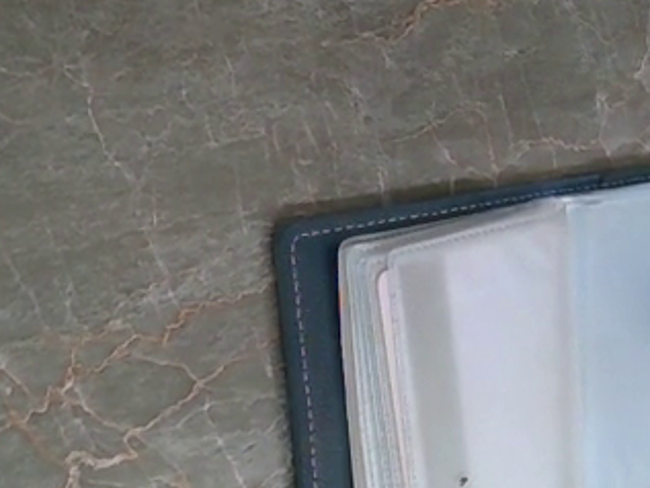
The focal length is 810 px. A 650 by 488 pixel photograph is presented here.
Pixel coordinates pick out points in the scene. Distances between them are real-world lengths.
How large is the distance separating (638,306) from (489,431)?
64 millimetres

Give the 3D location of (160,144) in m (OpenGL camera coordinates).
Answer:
(-0.033, 0.020, -0.165)

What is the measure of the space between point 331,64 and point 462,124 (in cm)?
4.1

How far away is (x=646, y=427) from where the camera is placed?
0.236 meters

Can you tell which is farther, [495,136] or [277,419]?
[495,136]

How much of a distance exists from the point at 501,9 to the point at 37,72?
11.6cm

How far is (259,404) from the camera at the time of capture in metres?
0.182

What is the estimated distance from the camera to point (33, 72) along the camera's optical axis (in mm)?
151

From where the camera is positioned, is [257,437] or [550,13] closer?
[257,437]

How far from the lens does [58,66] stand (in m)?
0.153

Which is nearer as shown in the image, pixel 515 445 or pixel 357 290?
pixel 357 290

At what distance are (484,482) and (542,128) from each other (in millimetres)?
95

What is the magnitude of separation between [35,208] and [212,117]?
4.0cm

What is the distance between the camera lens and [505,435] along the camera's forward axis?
0.680 ft

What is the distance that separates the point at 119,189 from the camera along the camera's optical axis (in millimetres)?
161

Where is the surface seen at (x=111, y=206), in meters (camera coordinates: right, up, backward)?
(-0.042, 0.007, -0.161)

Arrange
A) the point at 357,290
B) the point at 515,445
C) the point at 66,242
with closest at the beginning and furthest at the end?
1. the point at 66,242
2. the point at 357,290
3. the point at 515,445

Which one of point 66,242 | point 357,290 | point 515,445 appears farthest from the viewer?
point 515,445

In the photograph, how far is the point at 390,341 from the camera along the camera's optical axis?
7.34 inches

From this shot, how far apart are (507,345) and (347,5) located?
0.302ft

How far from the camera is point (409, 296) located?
18.8cm

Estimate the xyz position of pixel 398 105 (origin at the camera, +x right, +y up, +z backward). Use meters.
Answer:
(0.018, 0.033, -0.194)

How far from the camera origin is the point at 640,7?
0.233m
